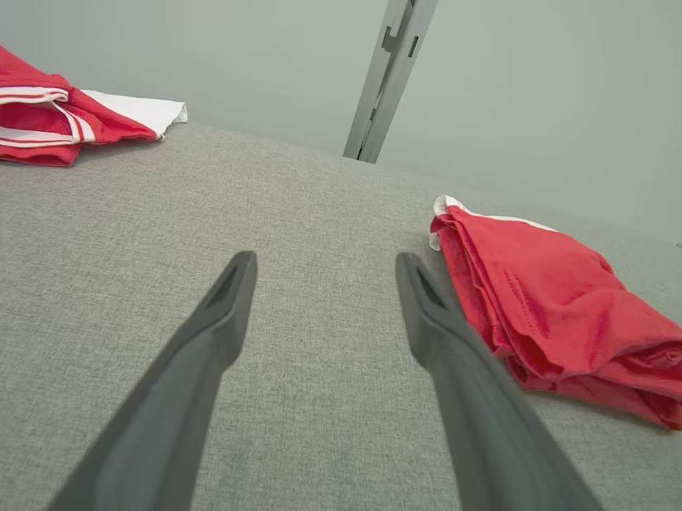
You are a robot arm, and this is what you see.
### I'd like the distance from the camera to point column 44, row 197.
223 mm

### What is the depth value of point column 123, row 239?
214 mm

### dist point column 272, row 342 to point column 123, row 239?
121 mm

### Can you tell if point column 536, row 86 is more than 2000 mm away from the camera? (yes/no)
no

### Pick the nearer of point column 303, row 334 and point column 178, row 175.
point column 303, row 334

